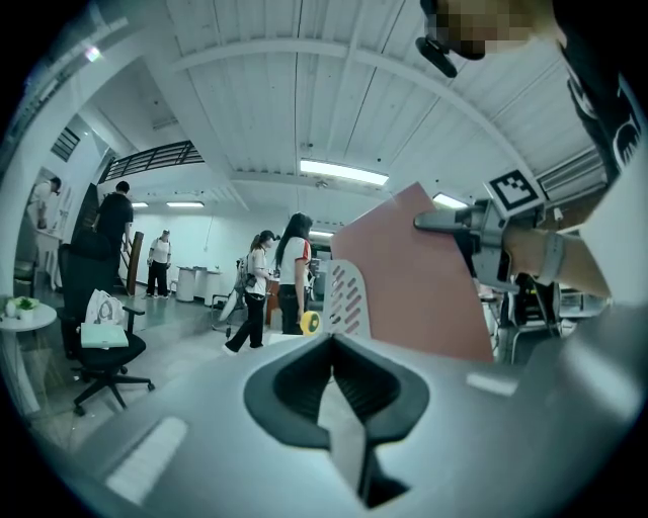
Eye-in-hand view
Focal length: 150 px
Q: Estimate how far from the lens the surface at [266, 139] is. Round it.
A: I'd estimate 6 feet.
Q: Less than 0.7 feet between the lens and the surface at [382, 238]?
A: No
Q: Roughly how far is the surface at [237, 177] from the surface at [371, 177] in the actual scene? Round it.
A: Estimated: 8 feet.
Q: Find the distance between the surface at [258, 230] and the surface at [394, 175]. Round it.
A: Straight line: 10 feet.
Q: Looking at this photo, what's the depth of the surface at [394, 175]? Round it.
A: Approximately 8 feet.
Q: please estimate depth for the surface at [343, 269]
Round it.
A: It's about 1 foot away.
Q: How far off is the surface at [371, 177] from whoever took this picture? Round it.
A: I'd say 6 feet.
